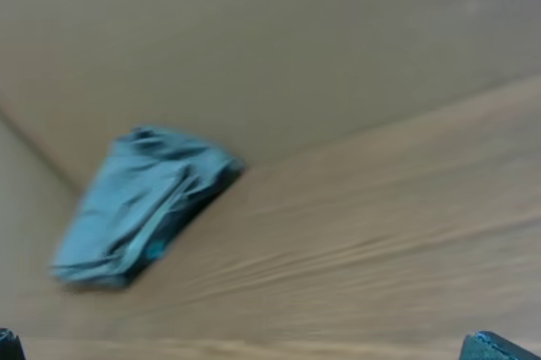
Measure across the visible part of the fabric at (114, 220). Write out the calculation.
Real size ≈ 32.3 cm
Edges: (59, 277), (195, 139)
Apparent size = √((195 - 59)² + (277 - 139)²) = 194 px
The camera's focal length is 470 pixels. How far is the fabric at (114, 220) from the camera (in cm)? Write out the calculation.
Depth = focal length × real size / apparent size = 470 × 32.3 / 194 = 78.3 cm
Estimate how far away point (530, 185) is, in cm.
38.7
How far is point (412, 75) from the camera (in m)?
0.594
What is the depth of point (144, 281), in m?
0.662
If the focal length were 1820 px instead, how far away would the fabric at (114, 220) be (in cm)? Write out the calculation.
Depth = focal length × real size / apparent size = 1820 × 32.3 / 194 = 303.0 cm
